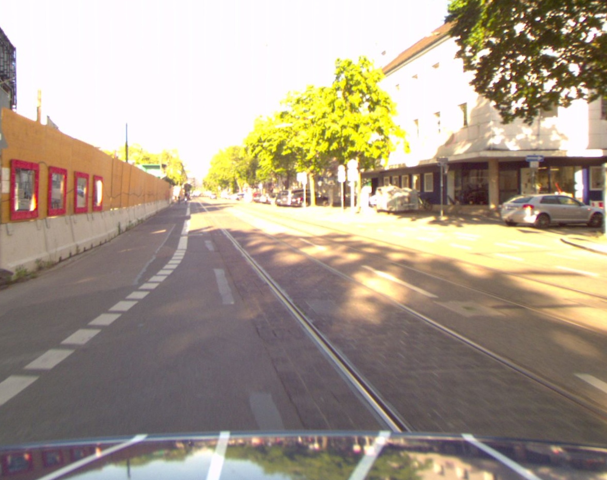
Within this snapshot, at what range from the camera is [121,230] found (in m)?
17.8

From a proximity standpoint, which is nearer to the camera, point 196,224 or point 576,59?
point 576,59

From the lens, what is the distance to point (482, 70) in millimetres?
15795

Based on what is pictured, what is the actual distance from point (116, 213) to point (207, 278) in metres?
10.3

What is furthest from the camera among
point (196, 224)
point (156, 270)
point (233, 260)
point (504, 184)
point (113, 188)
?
point (504, 184)

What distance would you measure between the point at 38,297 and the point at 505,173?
93.9 feet

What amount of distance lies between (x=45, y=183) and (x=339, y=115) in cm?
2472

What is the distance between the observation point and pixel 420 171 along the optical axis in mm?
35772

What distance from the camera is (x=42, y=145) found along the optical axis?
29.3ft

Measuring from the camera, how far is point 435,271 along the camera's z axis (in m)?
10.8

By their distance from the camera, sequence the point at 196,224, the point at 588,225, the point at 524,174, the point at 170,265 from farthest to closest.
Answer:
the point at 524,174 → the point at 196,224 → the point at 588,225 → the point at 170,265

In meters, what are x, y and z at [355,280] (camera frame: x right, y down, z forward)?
(0.91, 0.75, 9.62)

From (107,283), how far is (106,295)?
1083mm

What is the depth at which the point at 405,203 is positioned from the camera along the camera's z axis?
30.1 meters

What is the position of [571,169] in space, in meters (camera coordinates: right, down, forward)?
(14.03, -3.95, 28.00)

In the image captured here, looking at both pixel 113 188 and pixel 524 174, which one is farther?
pixel 524 174

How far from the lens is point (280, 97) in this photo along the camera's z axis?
152 ft

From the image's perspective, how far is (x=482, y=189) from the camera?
31.8 meters

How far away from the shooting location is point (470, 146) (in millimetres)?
29365

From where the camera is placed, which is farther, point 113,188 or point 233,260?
point 113,188

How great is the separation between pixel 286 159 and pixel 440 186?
65.7ft

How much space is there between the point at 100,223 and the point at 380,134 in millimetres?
24751

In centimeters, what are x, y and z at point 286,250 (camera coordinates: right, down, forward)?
(-63, 28, 1427)
